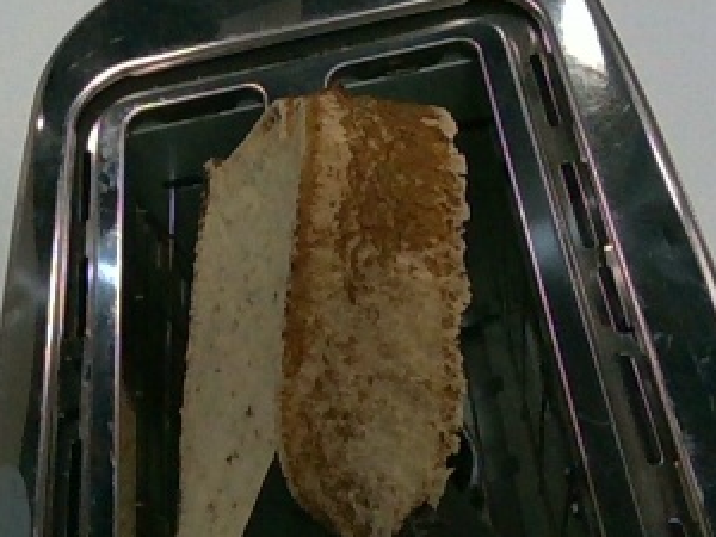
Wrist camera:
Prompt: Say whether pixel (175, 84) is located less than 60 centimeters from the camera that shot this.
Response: yes

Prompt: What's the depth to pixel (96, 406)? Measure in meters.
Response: 0.197 meters

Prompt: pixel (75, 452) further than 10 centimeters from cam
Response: yes

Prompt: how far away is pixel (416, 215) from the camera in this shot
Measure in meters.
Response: 0.096 meters

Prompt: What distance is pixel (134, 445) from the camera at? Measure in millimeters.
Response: 196 millimeters

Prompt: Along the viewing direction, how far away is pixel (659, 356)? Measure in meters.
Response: 0.187 meters

